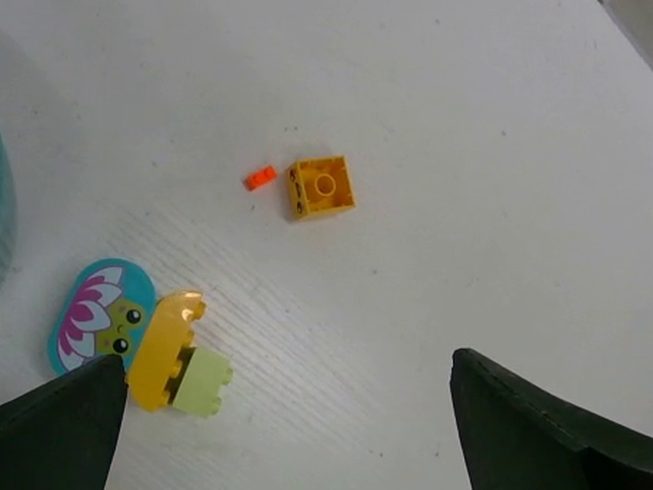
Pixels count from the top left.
To bring the orange brick at 322,185 toward the teal flower tile at 96,313, should the gripper drag it rightward in the image?
[A] no
[B] yes
-> A
Sweeping the pale green brick at 200,380 closer to the orange brick at 322,185: fingers go on which side of the pale green brick at 200,380, right or left, in the camera view?
[A] left
[B] right
-> A
In a swap of the pale green brick at 200,380 and the teal flower tile at 96,313, is the teal flower tile at 96,313's trip across the image toward the right or left?
[A] left
[B] right
-> B
